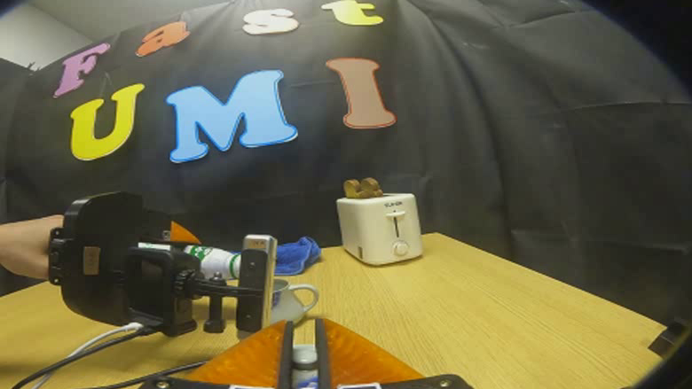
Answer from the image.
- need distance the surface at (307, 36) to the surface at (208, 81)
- Approx. 345 millimeters.
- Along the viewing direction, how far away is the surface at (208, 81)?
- Approx. 710 millimeters.
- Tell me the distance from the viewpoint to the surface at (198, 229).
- Approx. 709 millimeters.
